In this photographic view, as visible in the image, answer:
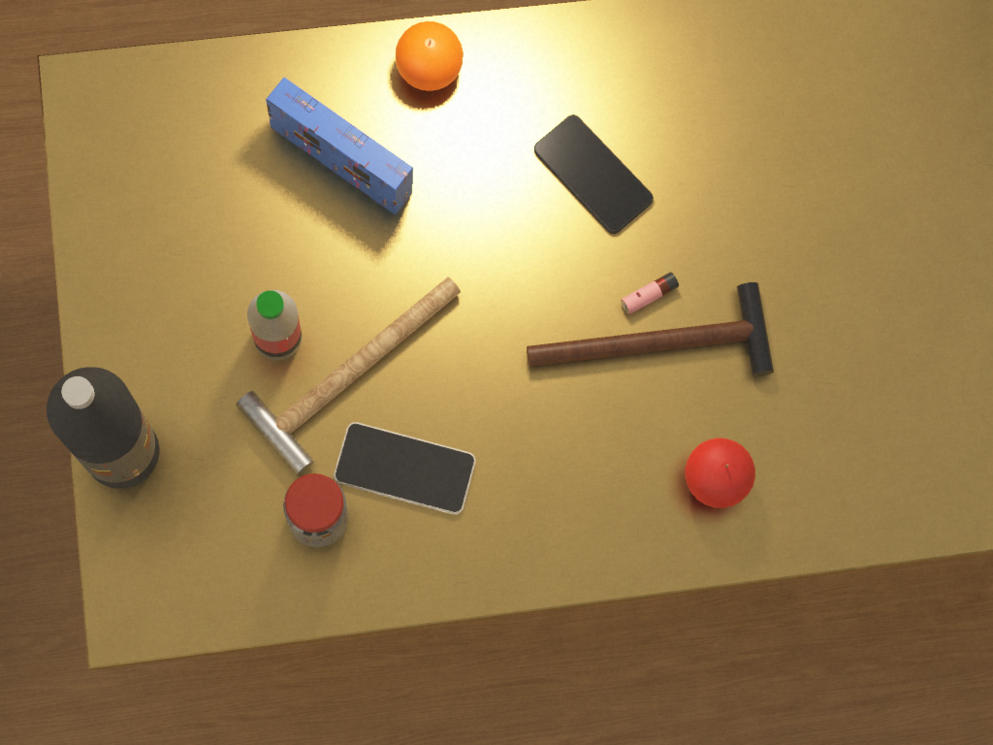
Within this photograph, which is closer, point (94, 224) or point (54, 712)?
point (94, 224)

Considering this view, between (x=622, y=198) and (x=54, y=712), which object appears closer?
(x=622, y=198)

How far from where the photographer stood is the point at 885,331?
221.6cm

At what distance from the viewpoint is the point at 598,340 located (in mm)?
2168

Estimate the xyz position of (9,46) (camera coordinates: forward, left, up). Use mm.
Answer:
(2903, 772, 517)

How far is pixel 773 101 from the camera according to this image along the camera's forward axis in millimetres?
2278

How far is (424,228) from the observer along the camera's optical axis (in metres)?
2.214

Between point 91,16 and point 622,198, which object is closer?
point 622,198

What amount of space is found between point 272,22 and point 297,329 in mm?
990

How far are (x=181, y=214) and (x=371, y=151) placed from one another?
251 mm

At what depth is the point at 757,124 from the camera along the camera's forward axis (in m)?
2.270

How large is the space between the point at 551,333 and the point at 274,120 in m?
0.418

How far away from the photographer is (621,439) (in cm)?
216.6

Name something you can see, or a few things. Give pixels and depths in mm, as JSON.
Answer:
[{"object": "jar", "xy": [315, 510], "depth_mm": 2012}, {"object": "bottle", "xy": [103, 427], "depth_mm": 1876}]

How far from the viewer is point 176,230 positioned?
86.45 inches

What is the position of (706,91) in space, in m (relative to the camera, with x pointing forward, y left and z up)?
(2.276, -0.261, 0.349)

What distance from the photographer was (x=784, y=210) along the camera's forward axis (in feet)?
7.366

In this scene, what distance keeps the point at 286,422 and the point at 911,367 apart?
750 mm
